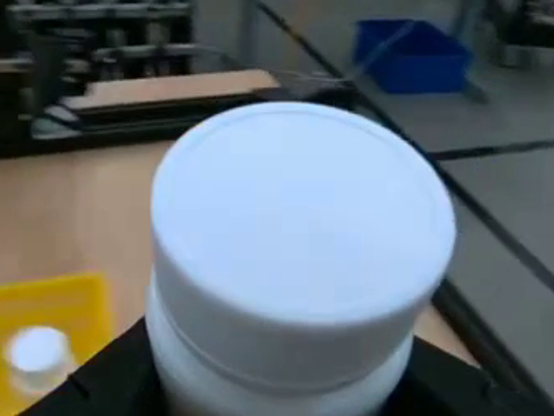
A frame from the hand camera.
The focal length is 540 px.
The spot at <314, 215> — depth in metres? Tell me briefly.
Maybe 0.06 meters.
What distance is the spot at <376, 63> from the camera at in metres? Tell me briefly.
Depth: 2.88 meters.
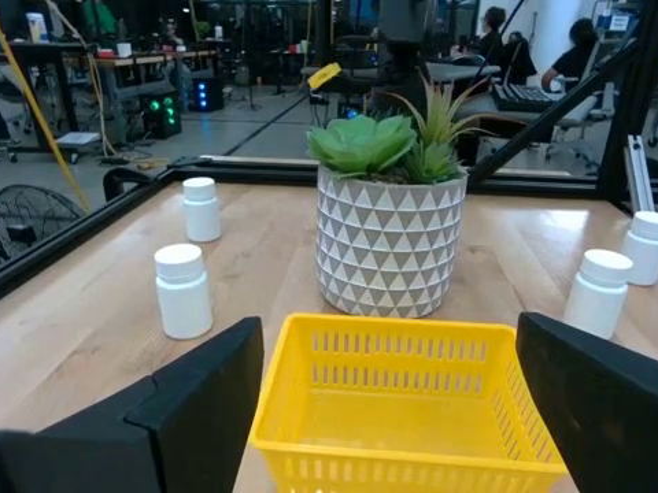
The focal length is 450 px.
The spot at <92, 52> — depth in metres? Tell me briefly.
Maybe 3.16 meters.
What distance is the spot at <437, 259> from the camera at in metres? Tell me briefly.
Depth: 0.37 meters.
